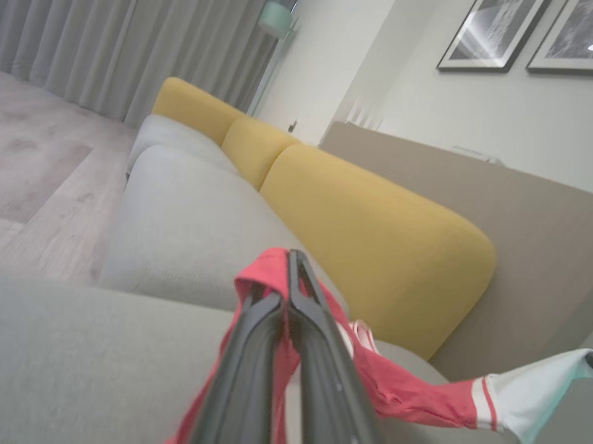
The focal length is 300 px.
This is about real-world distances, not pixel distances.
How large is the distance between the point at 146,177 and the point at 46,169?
2.698 feet

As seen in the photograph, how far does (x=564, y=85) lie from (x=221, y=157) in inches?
66.97

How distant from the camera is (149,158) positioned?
117.2 centimetres

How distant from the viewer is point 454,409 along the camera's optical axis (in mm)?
240

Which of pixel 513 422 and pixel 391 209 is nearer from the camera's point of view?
pixel 513 422

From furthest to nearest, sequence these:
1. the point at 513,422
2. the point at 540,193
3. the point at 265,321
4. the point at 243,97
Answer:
the point at 243,97 > the point at 540,193 > the point at 513,422 > the point at 265,321

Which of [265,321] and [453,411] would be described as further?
[453,411]

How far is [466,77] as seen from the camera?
1584 millimetres

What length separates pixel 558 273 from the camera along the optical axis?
0.778m

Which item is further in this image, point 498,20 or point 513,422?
point 498,20

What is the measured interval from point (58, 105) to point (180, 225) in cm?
275.2

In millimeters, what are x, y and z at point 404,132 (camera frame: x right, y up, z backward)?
(626, 517, -1801)

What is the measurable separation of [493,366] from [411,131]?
1317mm

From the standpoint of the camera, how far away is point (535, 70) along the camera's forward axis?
129.5cm

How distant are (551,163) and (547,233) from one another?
471 mm

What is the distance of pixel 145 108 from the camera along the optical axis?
316.8 cm

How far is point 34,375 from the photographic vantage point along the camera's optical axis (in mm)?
213

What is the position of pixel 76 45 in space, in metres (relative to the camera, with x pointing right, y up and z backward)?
(-2.072, 1.668, -2.739)

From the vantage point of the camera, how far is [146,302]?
369 mm

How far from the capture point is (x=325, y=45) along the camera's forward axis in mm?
2401

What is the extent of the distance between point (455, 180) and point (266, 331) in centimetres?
120.3

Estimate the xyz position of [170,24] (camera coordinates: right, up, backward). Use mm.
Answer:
(-1258, 1969, -2984)

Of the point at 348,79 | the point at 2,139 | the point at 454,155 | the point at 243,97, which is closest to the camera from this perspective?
the point at 454,155
